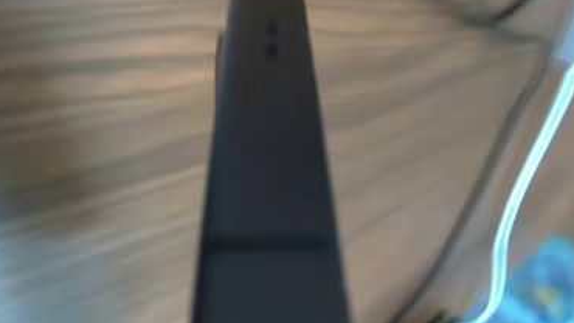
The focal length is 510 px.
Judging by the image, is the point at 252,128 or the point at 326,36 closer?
the point at 252,128

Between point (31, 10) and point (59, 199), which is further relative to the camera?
point (59, 199)

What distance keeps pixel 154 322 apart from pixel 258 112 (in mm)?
167

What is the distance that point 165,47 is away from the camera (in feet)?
0.527

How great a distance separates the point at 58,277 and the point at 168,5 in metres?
0.098

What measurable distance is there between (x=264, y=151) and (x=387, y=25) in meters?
0.186

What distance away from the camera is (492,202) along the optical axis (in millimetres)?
486

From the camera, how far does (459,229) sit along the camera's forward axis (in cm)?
45.5

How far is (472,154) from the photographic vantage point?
0.392 metres

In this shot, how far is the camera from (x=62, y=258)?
0.167 metres

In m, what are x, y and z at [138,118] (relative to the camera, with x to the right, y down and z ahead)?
(-0.049, -0.014, 0.165)

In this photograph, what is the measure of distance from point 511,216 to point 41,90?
1.625 ft

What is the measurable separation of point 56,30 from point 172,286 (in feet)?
0.392

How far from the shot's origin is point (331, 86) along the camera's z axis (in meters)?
0.230

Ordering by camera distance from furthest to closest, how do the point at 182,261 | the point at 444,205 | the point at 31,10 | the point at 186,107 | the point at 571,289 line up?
the point at 571,289 → the point at 444,205 → the point at 182,261 → the point at 186,107 → the point at 31,10

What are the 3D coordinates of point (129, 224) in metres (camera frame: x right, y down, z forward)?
(-0.058, 0.023, 0.181)

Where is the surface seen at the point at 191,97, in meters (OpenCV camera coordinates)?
(-0.034, -0.022, 0.177)

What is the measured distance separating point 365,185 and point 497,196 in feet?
0.822

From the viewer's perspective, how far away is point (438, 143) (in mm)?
339

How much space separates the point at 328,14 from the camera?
0.685ft

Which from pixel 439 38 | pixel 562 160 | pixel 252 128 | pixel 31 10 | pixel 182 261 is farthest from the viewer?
pixel 562 160

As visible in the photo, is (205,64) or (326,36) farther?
(326,36)

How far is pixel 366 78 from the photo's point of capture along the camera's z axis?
247 mm
